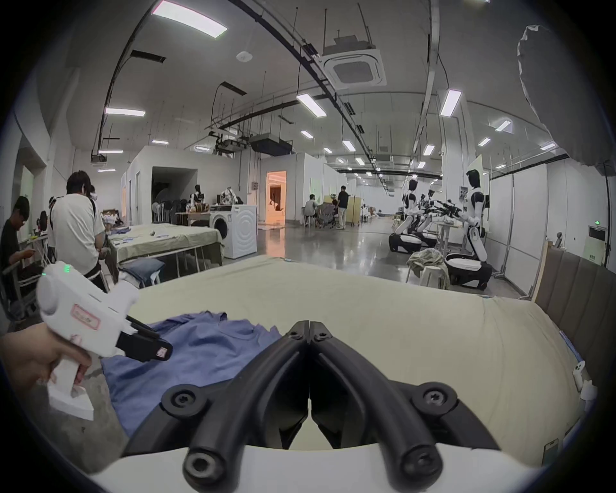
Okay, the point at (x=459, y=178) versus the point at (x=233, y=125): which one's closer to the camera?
The point at (x=459, y=178).
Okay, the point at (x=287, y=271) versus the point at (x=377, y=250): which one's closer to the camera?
The point at (x=287, y=271).
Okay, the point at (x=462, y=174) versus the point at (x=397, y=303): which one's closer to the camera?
The point at (x=397, y=303).
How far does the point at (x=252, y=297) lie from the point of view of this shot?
2.4 ft.
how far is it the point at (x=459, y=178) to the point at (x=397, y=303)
19.7 ft.
